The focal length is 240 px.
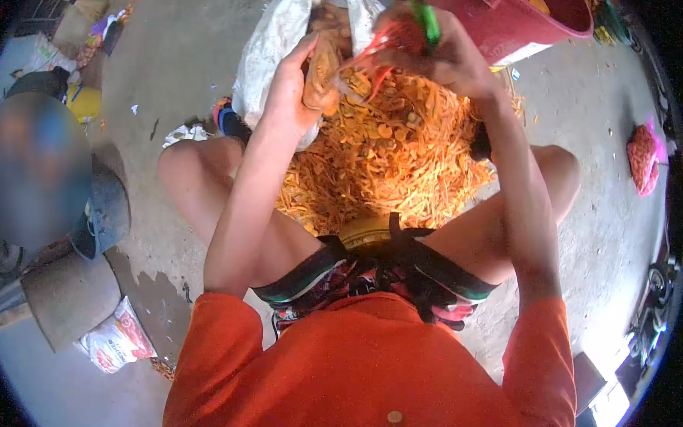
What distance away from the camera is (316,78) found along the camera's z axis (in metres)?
0.24

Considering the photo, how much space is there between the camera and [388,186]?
0.60 m

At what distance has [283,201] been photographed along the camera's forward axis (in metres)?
0.78

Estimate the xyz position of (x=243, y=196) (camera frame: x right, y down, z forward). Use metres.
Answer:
(-0.116, -0.020, 0.262)

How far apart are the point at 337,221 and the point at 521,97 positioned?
35.17 inches

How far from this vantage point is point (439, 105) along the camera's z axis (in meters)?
0.46

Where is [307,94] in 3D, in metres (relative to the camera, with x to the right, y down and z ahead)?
(-0.037, -0.136, 0.243)

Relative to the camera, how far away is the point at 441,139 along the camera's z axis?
1.693 ft

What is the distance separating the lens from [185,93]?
772mm

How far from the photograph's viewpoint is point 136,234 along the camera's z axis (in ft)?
3.07

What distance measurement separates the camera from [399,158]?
1.806ft

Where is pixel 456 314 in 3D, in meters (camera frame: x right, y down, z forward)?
(0.218, 0.188, 0.371)

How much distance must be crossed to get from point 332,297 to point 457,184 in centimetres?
55.8

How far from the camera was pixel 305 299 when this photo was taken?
1.285 feet

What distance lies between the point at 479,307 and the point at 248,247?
0.98 m
